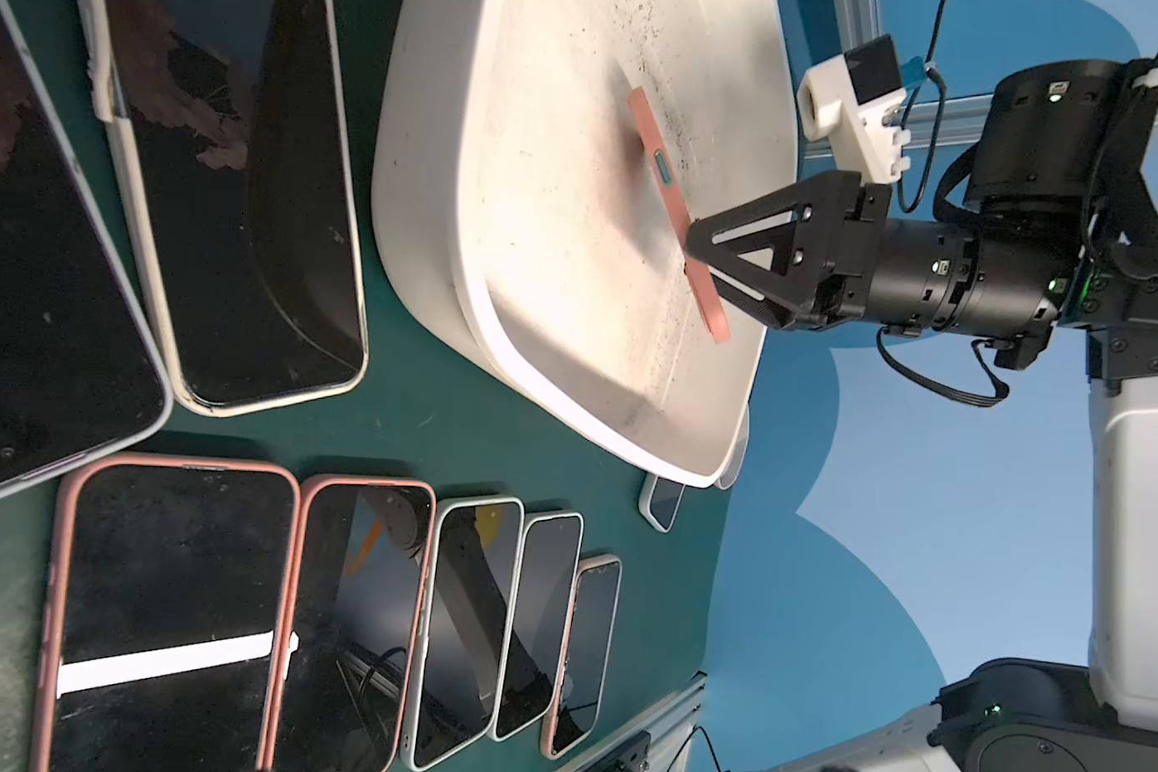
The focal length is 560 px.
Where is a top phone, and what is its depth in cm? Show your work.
Position in the image: (203, 2)
Edges: (121, 176), (345, 130)
Apparent span = √((345 - 121)² + (176 - 130)²) = 229 px
True span ≈ 7.5 cm
Distance from the camera = focal length · true span / apparent span = 560 · 7.5 / 229 = 18.3 cm
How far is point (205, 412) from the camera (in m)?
0.188
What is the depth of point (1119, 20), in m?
0.538
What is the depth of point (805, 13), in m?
0.568
